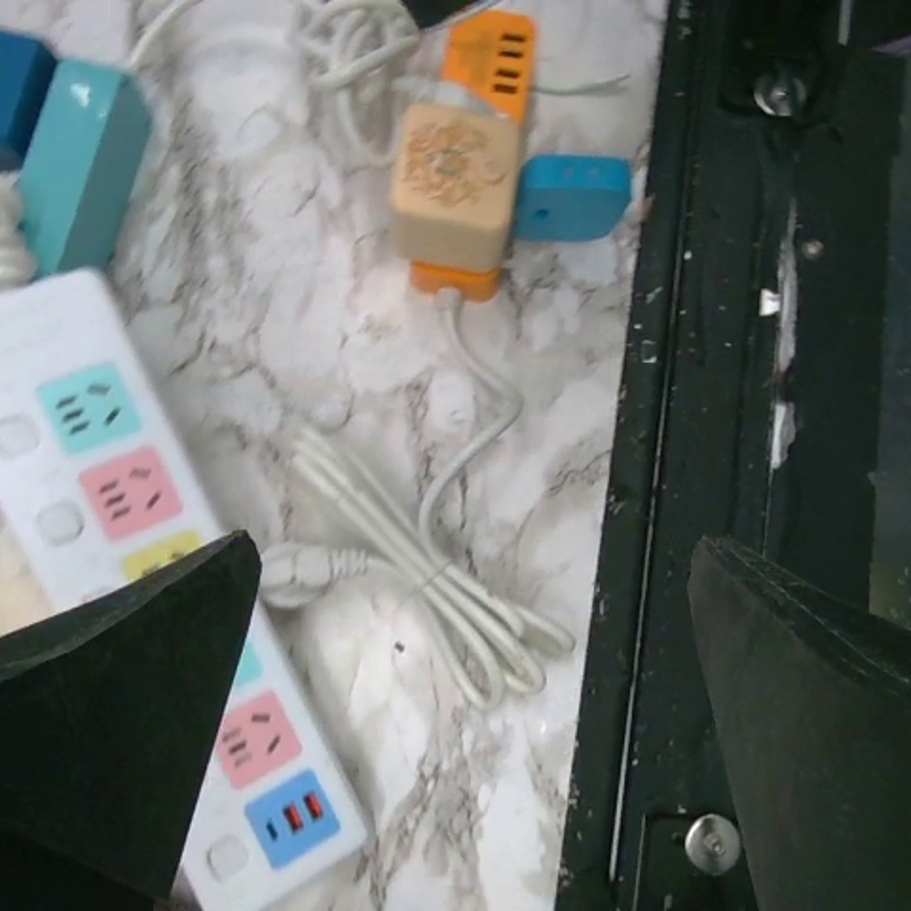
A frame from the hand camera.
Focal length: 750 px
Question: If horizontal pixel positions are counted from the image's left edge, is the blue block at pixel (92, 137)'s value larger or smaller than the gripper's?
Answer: smaller

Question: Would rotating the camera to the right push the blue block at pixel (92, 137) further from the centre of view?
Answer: yes

